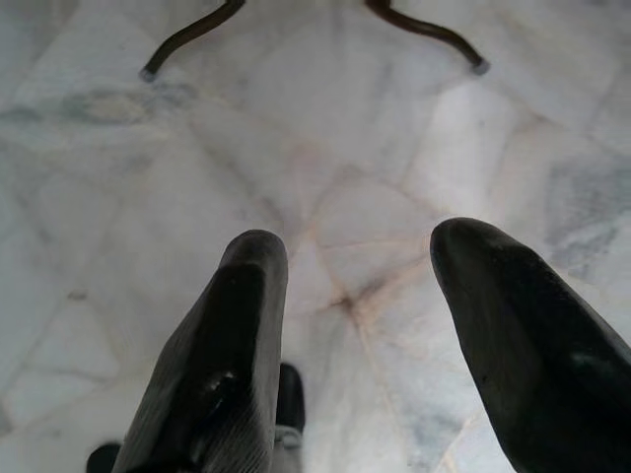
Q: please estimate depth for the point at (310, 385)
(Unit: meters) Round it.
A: 0.62 meters
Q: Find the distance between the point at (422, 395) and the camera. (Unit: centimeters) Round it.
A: 61 centimeters
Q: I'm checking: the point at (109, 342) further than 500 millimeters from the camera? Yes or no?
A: Yes
